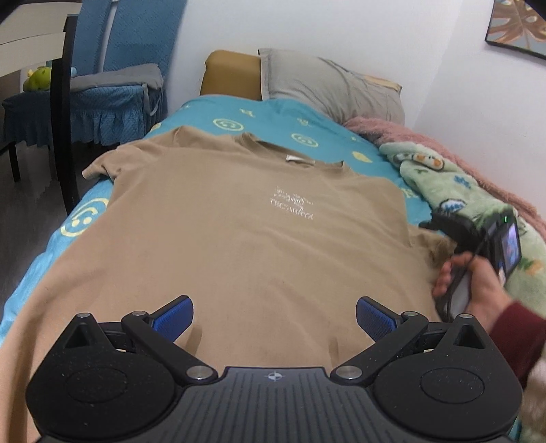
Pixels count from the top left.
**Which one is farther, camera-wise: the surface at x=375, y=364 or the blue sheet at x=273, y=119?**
The blue sheet at x=273, y=119 lies farther out.

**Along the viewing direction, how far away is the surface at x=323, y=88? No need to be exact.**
Somewhere near 34 inches.

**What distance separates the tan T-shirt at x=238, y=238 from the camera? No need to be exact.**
Around 11 inches.

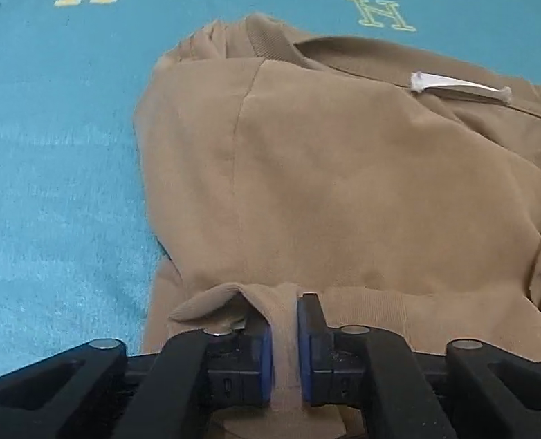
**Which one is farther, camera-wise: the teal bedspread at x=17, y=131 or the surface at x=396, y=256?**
The teal bedspread at x=17, y=131 lies farther out.

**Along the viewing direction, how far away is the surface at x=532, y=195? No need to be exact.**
Somewhere near 7 inches.

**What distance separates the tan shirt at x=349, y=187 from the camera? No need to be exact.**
Around 6 inches.

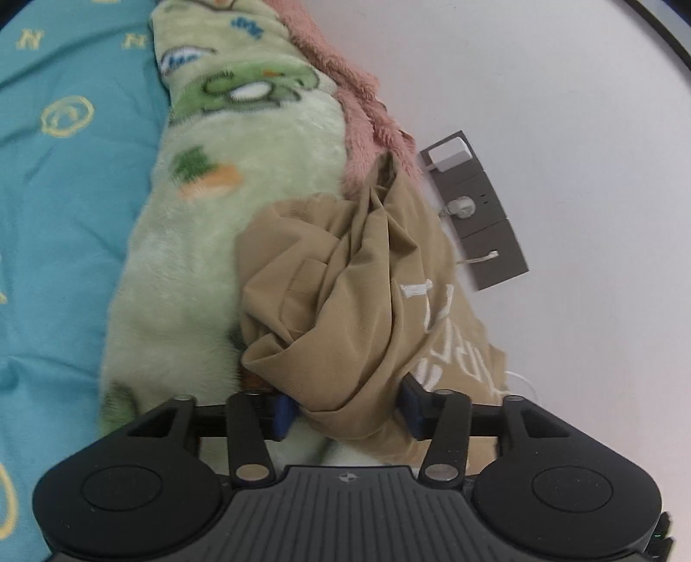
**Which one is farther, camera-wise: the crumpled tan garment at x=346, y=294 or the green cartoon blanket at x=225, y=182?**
The green cartoon blanket lies farther out.

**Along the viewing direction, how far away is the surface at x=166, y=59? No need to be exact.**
Somewhere near 11 inches.

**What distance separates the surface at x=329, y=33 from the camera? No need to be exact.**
Around 24 inches.

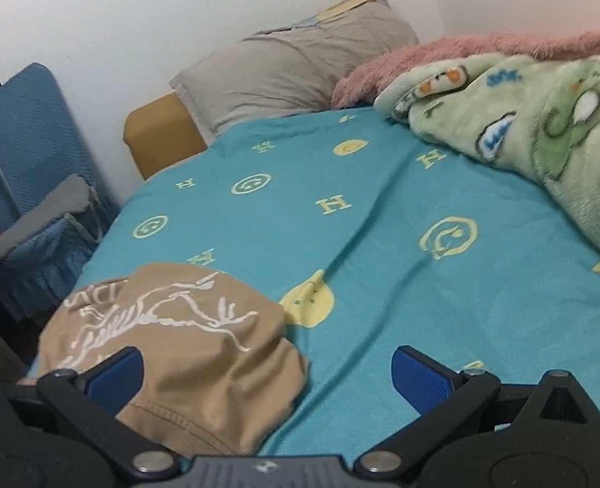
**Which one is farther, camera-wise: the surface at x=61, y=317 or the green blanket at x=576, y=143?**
The surface at x=61, y=317 lies farther out.

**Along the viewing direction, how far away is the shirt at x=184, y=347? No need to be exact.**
Somewhere near 11 inches.

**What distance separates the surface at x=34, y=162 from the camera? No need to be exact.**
Around 44 inches.

